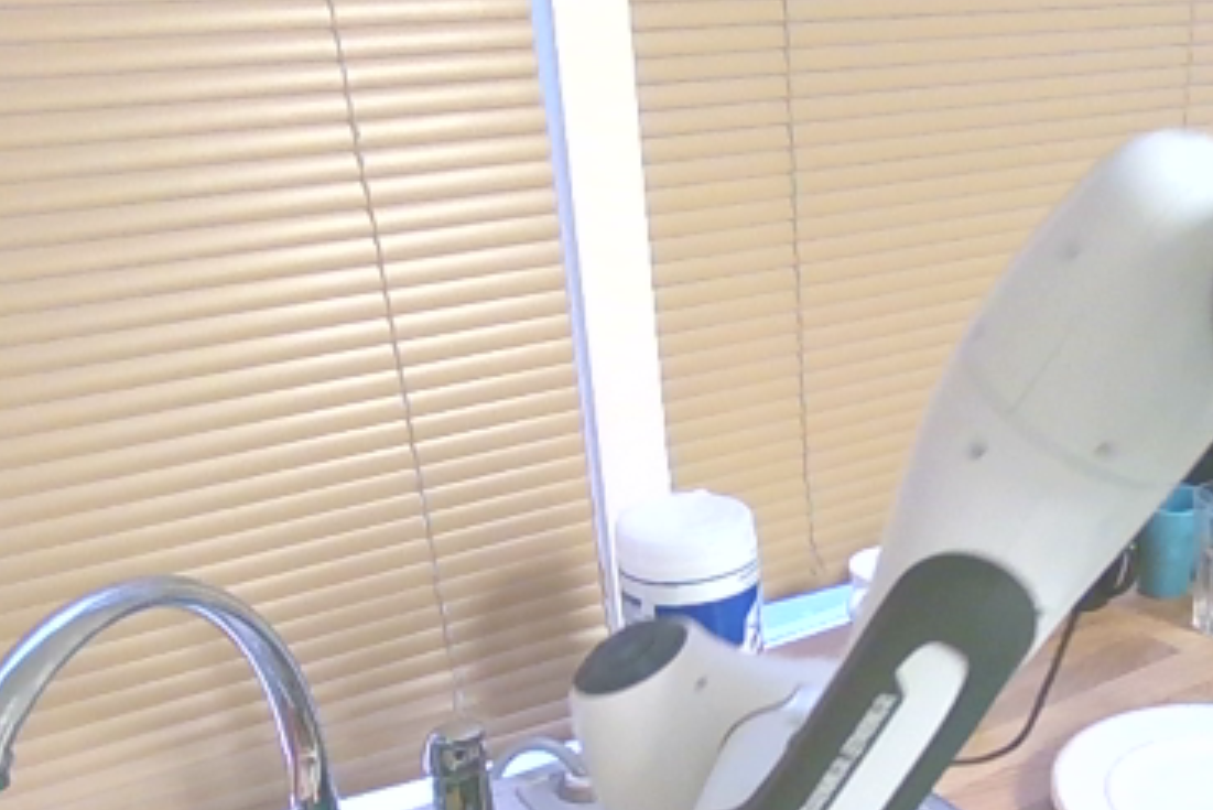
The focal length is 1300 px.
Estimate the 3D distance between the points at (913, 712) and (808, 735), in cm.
4.9
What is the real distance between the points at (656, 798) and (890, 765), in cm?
18.6
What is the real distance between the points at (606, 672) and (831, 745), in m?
0.173
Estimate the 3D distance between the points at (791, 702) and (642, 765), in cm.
8.5
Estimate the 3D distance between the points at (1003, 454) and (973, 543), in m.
0.036
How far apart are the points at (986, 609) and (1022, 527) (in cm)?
3.5
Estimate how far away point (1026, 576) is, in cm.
51.0
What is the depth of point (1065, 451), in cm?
49.4
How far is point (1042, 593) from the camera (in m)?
0.514
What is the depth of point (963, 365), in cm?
51.7
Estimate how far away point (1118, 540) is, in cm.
51.9
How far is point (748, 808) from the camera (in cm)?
58.4
